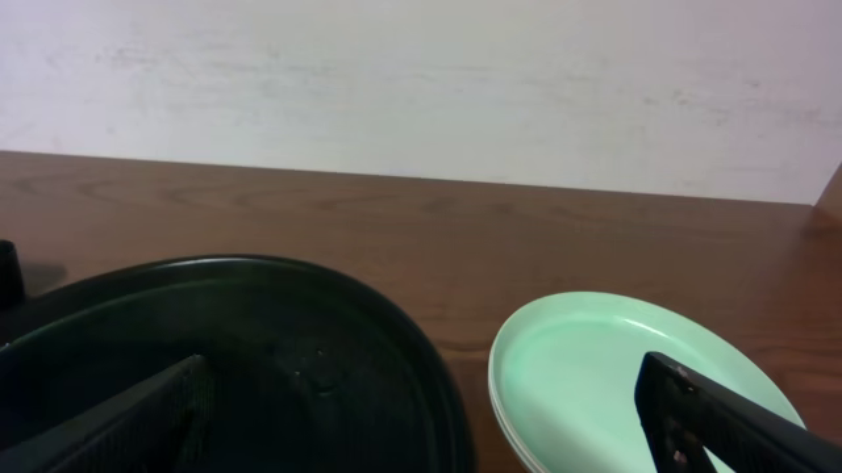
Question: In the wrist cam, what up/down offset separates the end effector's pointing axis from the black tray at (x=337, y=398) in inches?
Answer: In the end effector's frame, the black tray's up/down displacement from the approach line is 5.7 inches down.

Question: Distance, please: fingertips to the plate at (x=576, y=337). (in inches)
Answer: From the end effector fingertips to the plate at (x=576, y=337) it is 10.8 inches.

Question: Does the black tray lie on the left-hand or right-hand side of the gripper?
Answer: In this image, the black tray sits on the gripper's left.

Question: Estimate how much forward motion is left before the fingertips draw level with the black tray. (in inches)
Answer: Ignoring sideways offset, the black tray is ahead of the fingertips along the approach axis by 5.5 inches.

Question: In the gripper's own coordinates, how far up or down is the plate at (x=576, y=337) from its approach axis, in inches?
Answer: The up/down offset of the plate at (x=576, y=337) from the tool axis, in the gripper frame, is 5.5 inches down.

